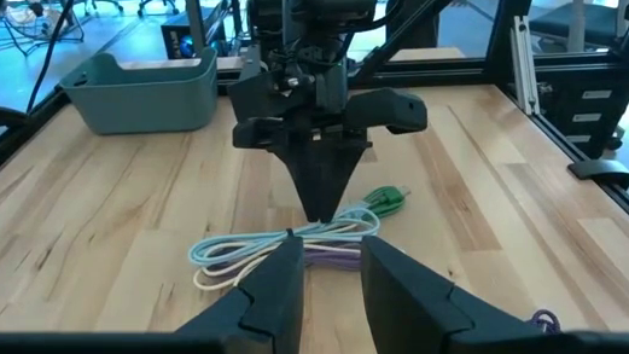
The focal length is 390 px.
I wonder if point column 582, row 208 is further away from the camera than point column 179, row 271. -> yes
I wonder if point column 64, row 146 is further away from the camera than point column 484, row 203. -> yes
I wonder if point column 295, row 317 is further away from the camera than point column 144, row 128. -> no
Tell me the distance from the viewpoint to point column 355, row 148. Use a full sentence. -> The camera sees point column 355, row 148 at a depth of 13.0 inches.
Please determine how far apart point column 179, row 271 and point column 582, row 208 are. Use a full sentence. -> The real-world distance between point column 179, row 271 and point column 582, row 208 is approximately 16.3 inches.
